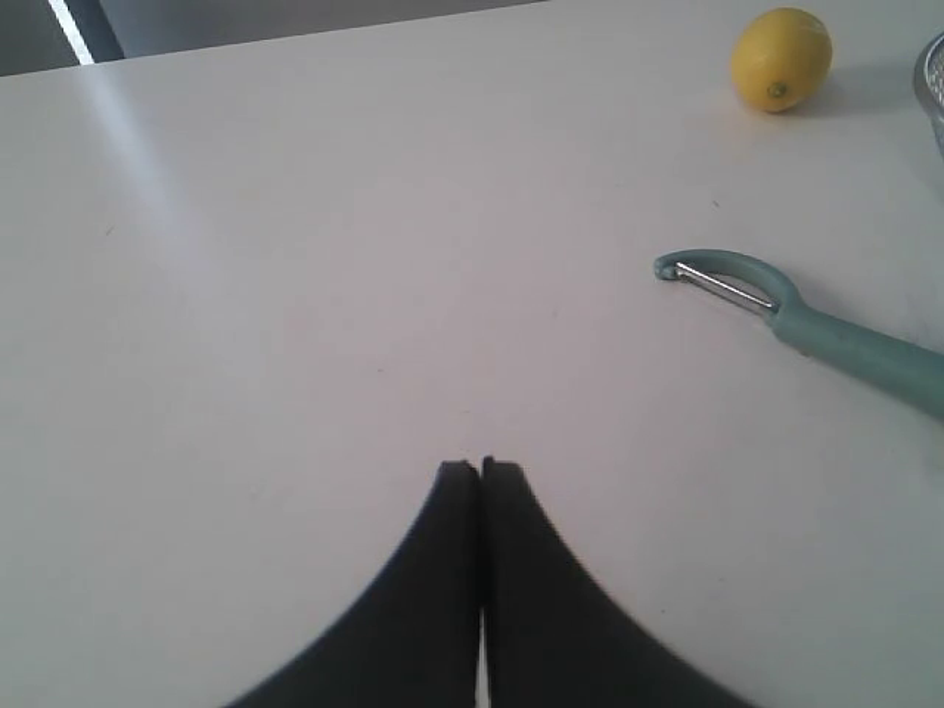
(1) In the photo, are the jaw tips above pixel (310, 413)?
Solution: No.
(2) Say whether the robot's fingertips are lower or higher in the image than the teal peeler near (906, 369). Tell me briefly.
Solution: The robot's fingertips are lower in the image.
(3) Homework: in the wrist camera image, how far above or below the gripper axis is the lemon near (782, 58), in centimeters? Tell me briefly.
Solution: Shift 6.6 centimeters up to line up.
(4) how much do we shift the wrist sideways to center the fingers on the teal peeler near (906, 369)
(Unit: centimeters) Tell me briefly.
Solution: I'd say 16.0 centimeters to the right.
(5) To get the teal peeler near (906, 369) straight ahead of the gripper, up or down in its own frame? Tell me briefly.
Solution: You'd move down.
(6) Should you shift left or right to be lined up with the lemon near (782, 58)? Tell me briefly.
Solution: Right, as far as I can tell.
